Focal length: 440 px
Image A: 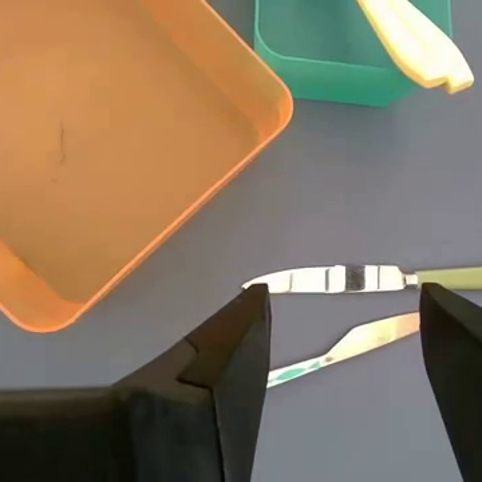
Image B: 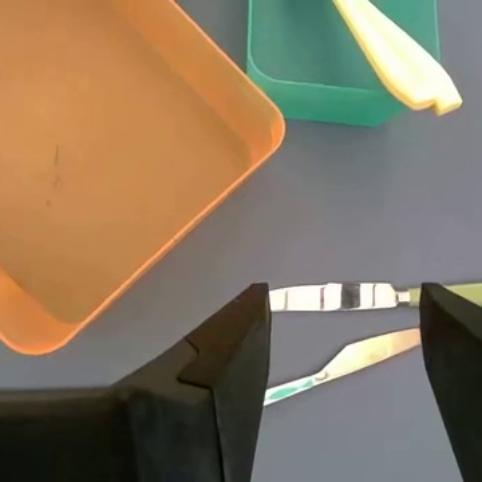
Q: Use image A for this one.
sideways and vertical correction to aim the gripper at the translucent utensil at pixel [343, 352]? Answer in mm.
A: right by 20 mm; down by 128 mm
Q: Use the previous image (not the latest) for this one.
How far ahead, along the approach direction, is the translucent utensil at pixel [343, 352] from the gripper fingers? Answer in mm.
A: 163 mm
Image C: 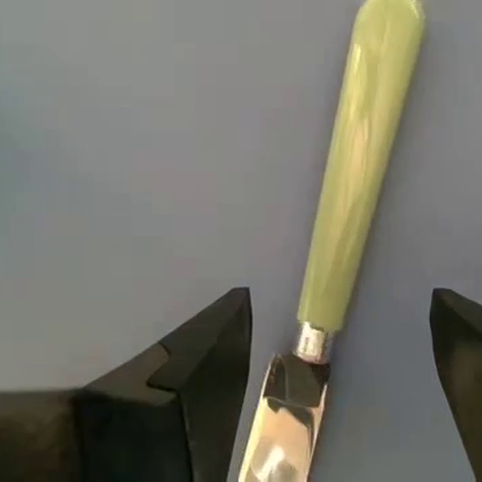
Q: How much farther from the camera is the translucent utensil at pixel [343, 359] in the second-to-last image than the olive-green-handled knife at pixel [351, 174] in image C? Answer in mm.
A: 190 mm
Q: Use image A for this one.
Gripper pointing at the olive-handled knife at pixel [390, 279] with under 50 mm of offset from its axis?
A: no
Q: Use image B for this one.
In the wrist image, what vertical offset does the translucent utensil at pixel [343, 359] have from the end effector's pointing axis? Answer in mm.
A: down by 134 mm
